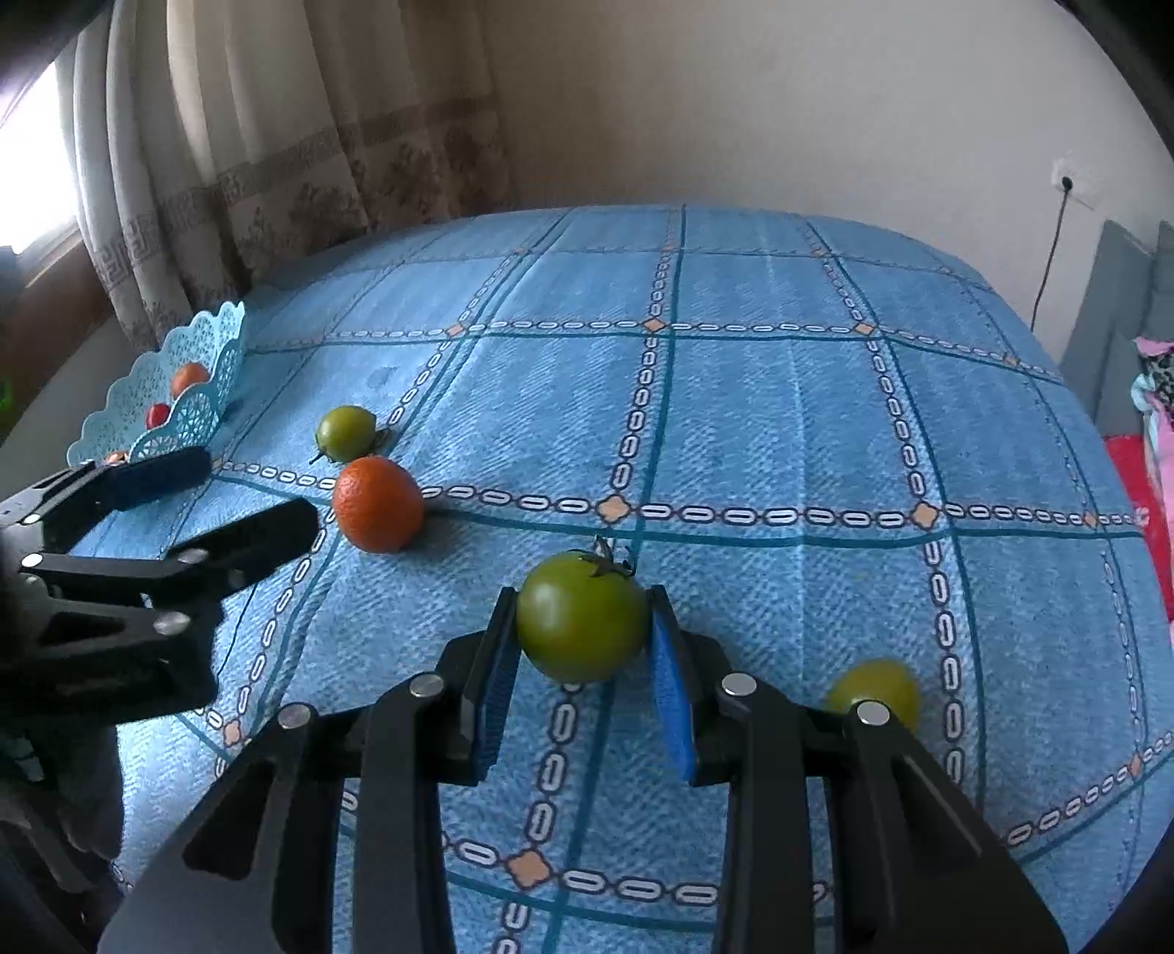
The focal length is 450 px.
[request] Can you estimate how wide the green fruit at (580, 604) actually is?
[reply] 3.1 cm
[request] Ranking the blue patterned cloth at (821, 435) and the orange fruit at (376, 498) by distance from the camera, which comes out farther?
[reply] the blue patterned cloth
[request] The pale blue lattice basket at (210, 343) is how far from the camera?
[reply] 28.6 cm
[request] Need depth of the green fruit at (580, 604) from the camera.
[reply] 9.9 cm
